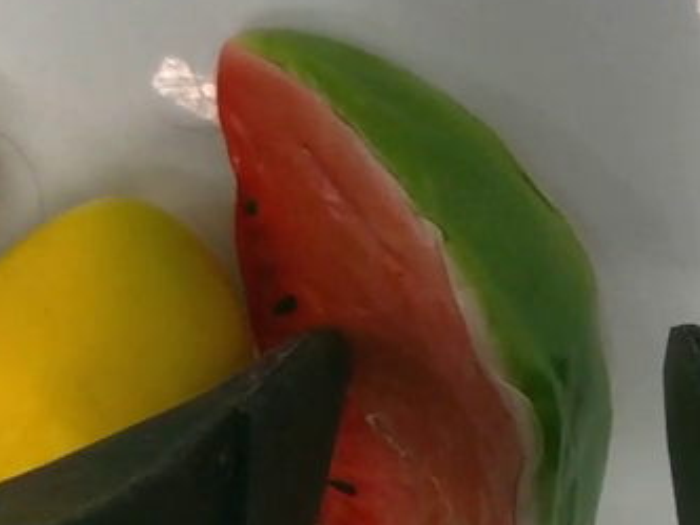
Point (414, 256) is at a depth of 12.8 centimetres.
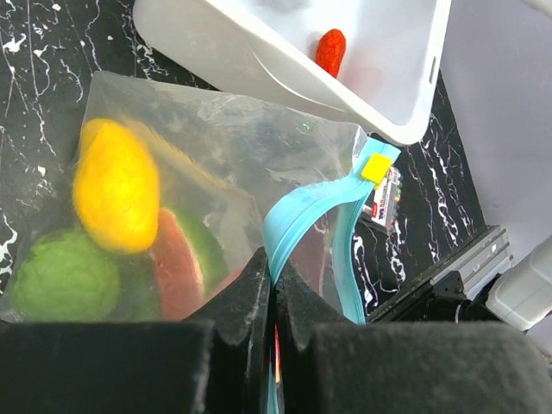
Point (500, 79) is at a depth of 64.4 centimetres.
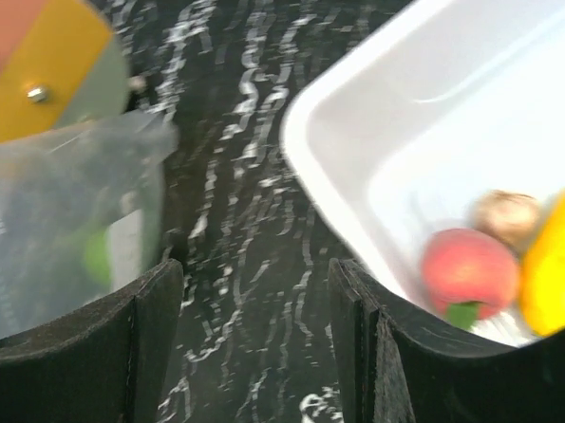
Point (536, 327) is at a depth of 28.7 centimetres.
